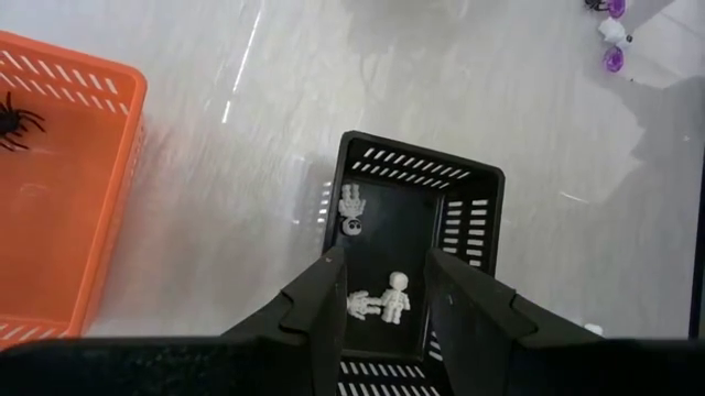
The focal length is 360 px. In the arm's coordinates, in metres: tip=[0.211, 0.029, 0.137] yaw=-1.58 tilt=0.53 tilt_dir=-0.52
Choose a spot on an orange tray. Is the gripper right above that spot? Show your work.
Orange tray: pixel (66, 188)
Going straight down, the gripper lands at: (314, 251)
Gap right in the picture ≈ -0.147 m
Gap up in the picture ≈ 0.038 m
Picture right, in the arm's axes = (cos(yaw), sin(yaw)) = (cos(-1.58), sin(-1.58)) = (-0.009, -1.000)
Picture up, in the arm's axes = (-sin(yaw), cos(yaw)) = (1.000, -0.009)
Move = gap right × picture right + gap up × picture up = -0.147 × (-0.009, -1.000) + 0.038 × (1.000, -0.009) = (0.039, 0.147) m
New position = tip + move = (0.211, 0.029) + (0.039, 0.147) = (0.250, 0.176) m
Length of the move = √(0.039² + 0.147²) = 0.152 m
Lined up (within 0.02 m)? 0.152 ≥ 0.02, so no
